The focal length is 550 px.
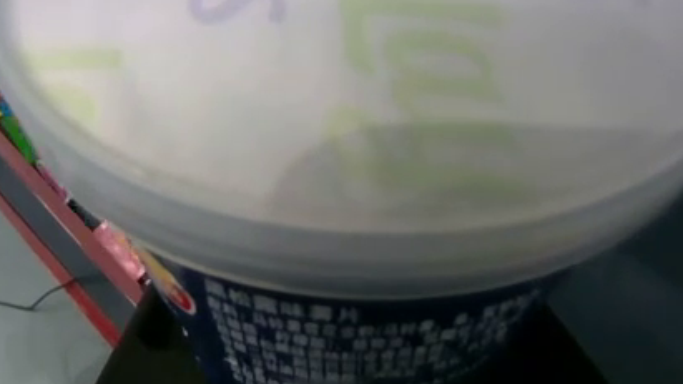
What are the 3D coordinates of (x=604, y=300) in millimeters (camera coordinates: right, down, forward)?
(136, 57, 302)

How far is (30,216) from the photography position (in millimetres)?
1207

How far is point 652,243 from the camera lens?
0.328 meters

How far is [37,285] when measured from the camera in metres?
1.223

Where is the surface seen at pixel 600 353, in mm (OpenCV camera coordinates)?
(127, 80, 285)

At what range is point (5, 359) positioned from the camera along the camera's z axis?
114.0 centimetres

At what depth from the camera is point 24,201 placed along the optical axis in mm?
1229

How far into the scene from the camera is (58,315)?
46.84 inches

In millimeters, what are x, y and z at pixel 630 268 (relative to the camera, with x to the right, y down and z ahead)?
(156, 42, 315)

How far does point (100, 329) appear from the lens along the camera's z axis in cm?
112.0

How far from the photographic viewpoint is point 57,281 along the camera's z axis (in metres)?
1.228

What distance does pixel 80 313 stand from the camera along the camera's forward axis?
1191mm
